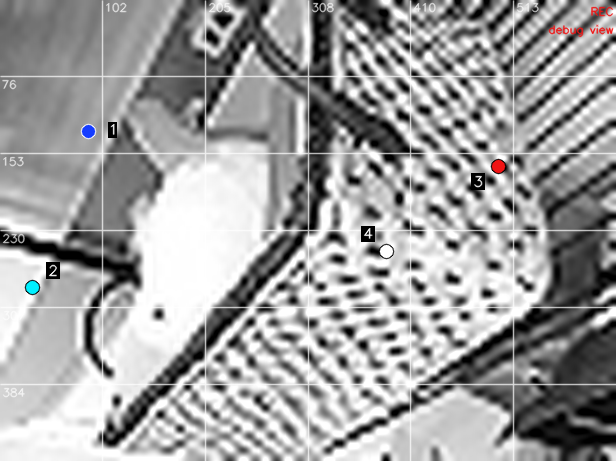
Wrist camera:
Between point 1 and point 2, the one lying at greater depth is point 2.
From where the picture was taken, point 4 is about 13.1 inches away.
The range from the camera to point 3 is 15.8 inches.
